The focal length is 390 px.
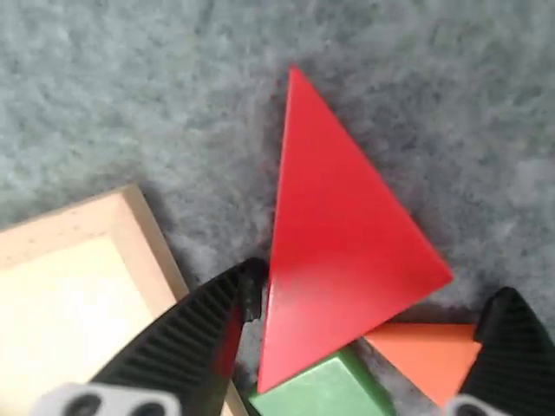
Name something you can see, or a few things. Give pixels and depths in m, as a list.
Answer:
- red triangle (334, 235): 0.100 m

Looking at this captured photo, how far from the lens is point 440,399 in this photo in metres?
0.114

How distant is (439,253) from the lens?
107 millimetres

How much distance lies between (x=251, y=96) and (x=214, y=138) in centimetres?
1.5

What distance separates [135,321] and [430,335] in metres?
0.089

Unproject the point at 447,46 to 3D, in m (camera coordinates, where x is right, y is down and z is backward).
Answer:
(0.036, -0.036, -0.088)

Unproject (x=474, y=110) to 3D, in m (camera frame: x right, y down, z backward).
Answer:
(0.044, -0.023, -0.091)

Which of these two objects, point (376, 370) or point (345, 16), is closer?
point (345, 16)

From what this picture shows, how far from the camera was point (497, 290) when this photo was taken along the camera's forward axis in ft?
0.356

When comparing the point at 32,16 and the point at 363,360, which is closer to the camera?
the point at 32,16

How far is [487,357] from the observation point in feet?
0.275

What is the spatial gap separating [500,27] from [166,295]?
104 millimetres

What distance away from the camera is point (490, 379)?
7.9cm

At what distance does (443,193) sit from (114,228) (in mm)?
85

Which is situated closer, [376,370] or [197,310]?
[197,310]

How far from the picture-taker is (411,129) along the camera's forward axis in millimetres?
94

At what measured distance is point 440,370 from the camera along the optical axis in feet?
0.363

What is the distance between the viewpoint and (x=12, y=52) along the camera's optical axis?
0.101m
